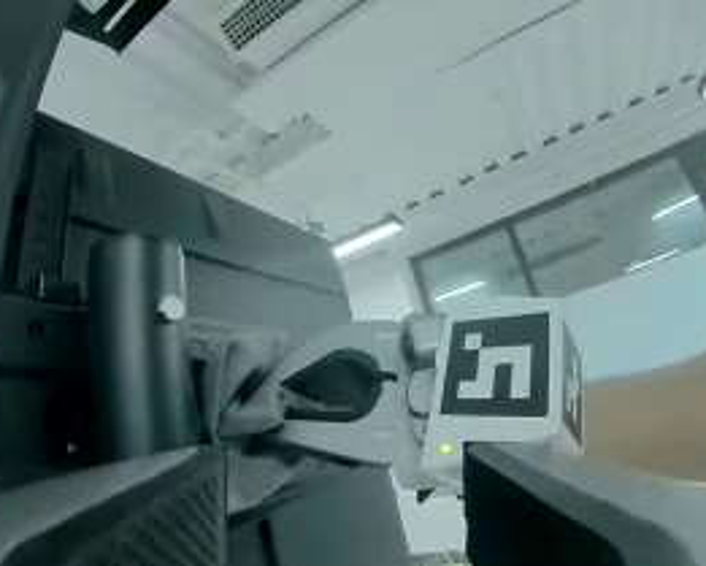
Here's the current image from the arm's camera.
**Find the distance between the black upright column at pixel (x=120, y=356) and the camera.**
17.2 cm.

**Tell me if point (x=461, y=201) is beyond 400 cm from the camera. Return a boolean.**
False

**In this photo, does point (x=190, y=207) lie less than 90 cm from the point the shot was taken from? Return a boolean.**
True

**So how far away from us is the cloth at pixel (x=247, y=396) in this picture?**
24.8 cm.

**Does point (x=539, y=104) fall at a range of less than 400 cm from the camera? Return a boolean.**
True

